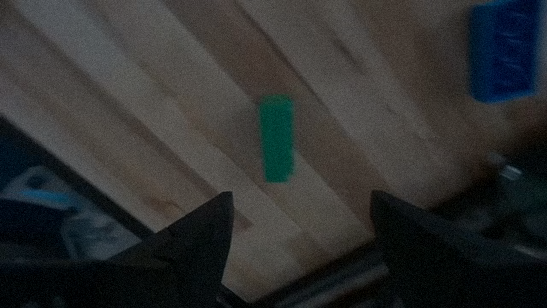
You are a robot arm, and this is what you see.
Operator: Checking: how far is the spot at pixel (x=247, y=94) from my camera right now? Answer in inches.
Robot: 9.0 inches.
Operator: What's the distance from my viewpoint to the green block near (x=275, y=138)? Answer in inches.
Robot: 8.3 inches.
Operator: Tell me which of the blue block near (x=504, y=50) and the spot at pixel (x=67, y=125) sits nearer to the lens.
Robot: The blue block near (x=504, y=50).
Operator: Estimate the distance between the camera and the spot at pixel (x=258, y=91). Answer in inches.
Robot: 8.9 inches.
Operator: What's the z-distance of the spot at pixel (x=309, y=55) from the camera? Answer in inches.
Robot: 8.3 inches.
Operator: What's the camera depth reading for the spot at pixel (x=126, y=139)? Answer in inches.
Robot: 10.0 inches.
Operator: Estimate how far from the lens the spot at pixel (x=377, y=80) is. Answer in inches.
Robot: 8.5 inches.
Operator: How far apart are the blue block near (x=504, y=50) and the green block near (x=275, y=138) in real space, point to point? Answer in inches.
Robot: 6.4 inches.
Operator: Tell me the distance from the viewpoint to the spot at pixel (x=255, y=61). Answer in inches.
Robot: 8.5 inches.
